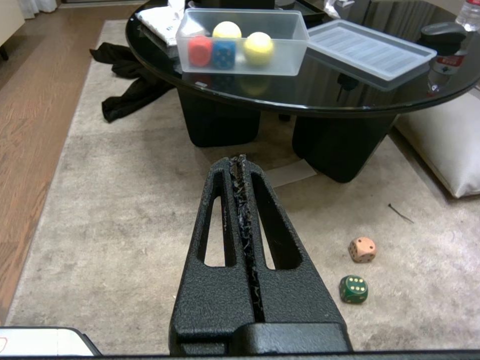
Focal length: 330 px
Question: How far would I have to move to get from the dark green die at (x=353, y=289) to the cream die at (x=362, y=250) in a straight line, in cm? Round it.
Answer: Approx. 12 cm

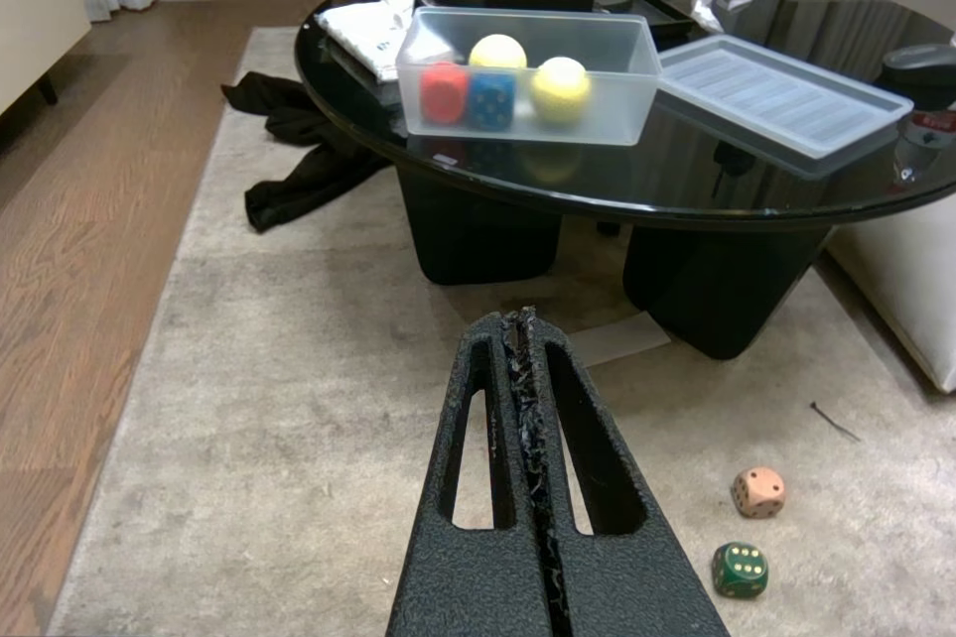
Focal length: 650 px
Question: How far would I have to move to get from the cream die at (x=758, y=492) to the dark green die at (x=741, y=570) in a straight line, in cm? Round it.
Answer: Approx. 12 cm

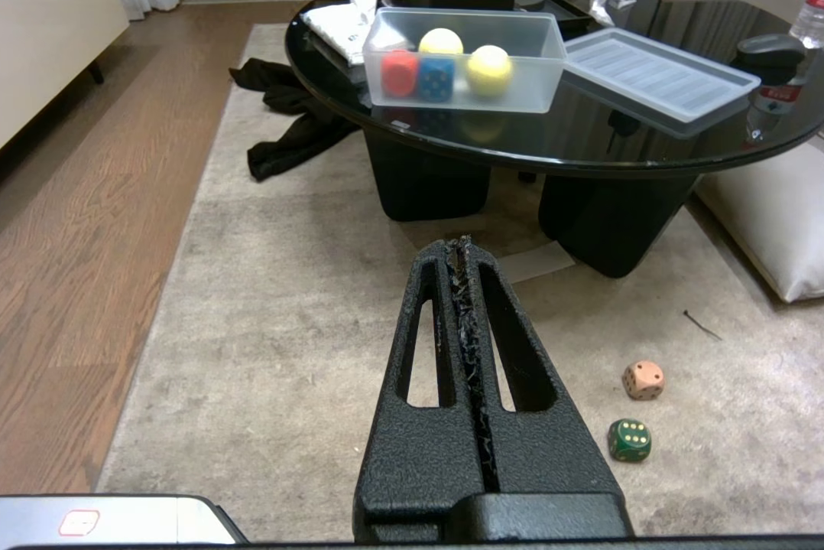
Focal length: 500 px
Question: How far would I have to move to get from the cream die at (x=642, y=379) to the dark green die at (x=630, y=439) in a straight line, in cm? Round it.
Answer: Approx. 12 cm

